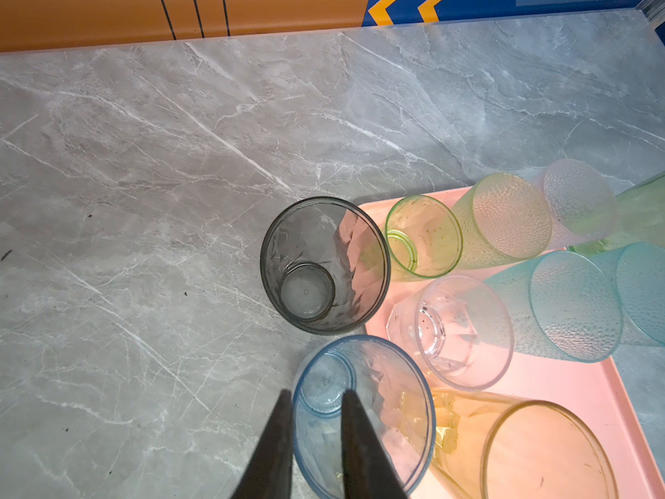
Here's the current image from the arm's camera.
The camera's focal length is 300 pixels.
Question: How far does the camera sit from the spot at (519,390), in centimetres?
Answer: 33.4

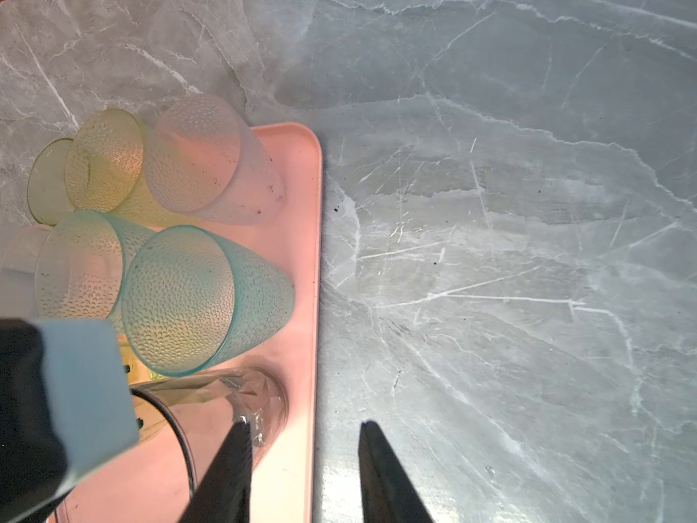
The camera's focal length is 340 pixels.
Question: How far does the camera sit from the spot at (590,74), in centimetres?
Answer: 26.2

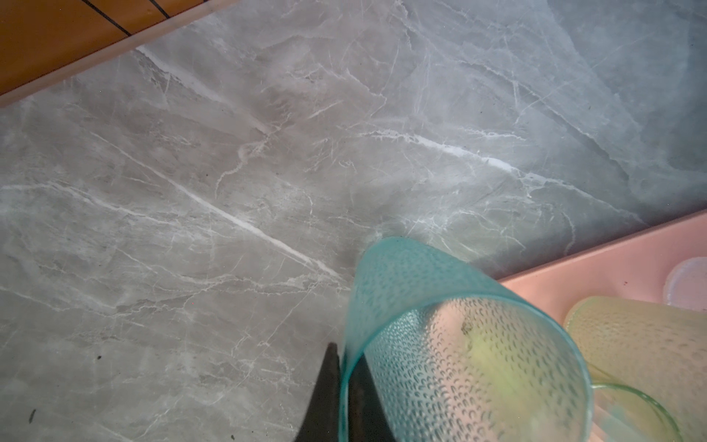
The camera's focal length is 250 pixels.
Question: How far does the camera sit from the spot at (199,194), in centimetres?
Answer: 19.7

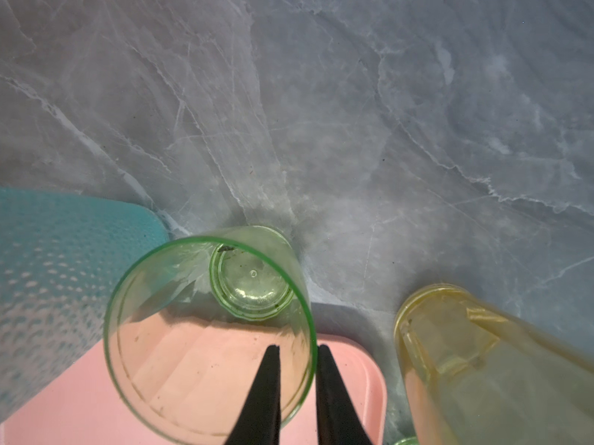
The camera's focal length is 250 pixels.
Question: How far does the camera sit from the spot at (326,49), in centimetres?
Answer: 14.7

